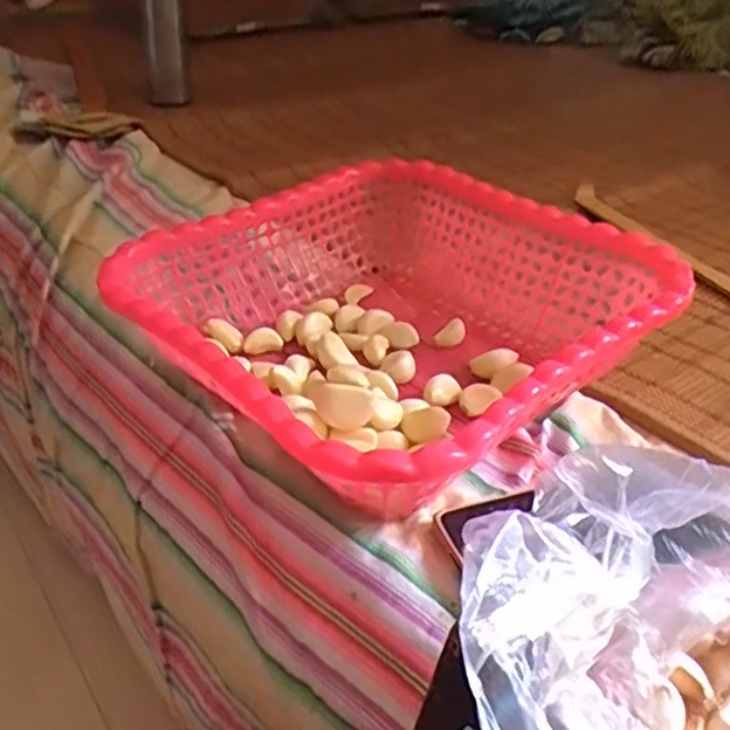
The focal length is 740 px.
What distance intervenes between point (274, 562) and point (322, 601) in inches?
1.54

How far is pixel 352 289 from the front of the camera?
592 mm

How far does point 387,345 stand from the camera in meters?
0.53

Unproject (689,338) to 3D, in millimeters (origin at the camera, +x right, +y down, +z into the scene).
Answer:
(254, -21, 578)

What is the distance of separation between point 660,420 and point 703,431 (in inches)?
1.06

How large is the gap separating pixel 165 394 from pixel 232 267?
109 millimetres

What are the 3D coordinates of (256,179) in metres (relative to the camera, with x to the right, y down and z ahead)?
(-0.114, -0.195, 0.780)

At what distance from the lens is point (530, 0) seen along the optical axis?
1.39 meters

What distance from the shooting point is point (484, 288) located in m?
0.58

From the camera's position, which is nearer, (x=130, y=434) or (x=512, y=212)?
(x=130, y=434)

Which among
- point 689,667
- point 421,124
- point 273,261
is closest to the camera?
point 689,667

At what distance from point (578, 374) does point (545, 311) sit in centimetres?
16.2

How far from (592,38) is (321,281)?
102.9cm

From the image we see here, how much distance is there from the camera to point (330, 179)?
59.5 centimetres

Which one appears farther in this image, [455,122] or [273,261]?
[455,122]

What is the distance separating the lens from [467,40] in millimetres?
1463

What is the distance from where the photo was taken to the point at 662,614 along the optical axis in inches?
12.90

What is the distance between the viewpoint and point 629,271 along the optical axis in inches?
20.14

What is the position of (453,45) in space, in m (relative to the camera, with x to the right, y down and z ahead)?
(0.177, -0.643, 1.486)

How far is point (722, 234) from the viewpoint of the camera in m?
0.76

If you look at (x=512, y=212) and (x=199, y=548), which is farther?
(x=512, y=212)

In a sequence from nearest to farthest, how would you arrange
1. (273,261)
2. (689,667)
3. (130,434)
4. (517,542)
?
(517,542) < (689,667) < (130,434) < (273,261)

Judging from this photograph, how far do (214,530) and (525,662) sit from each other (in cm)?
24.5
